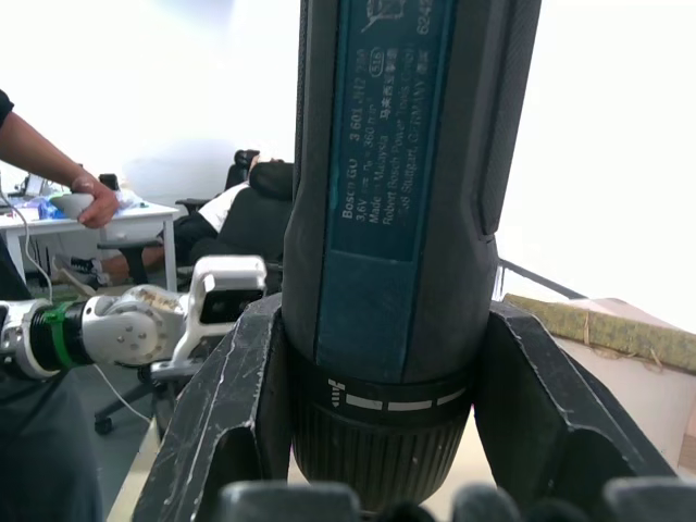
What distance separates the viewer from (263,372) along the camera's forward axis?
0.205ft

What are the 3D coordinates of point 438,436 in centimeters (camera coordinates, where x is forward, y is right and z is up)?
(7.6, 1.6, -3.1)

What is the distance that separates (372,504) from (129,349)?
1.076 ft

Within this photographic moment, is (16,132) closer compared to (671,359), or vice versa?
(671,359)

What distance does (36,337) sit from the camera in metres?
0.355

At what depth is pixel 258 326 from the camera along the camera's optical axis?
0.074 metres

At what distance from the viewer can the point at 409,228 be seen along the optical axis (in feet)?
0.202

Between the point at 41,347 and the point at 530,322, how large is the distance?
0.409m

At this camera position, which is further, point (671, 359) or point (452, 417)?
point (671, 359)

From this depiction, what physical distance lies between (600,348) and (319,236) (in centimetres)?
67.8

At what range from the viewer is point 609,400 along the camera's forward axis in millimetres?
61

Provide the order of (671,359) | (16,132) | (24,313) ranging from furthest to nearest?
(16,132), (671,359), (24,313)

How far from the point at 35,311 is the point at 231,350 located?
0.392 meters

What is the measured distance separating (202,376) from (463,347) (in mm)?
42

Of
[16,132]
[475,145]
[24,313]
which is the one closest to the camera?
[475,145]

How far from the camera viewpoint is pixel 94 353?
0.358 metres

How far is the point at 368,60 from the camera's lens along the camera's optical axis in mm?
59

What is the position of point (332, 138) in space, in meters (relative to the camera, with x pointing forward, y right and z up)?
(0.062, -0.003, 0.018)

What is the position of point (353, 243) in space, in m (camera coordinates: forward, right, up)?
(0.064, 0.001, 0.003)

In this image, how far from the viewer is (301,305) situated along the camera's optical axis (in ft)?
0.234

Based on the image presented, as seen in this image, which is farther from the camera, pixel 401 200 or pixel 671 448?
pixel 671 448

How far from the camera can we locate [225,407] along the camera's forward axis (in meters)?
0.059

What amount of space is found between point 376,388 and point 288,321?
19 millimetres
